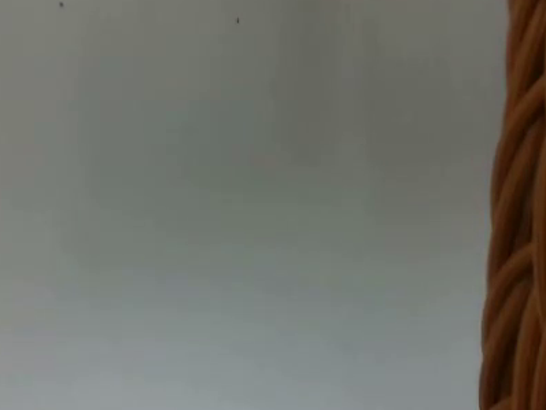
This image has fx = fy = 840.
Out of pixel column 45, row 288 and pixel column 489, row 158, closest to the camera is pixel column 45, row 288.
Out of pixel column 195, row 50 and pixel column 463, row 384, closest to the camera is pixel column 195, row 50.
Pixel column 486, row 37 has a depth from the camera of 30.6 cm.
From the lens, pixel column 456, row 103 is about 30.1 cm away.
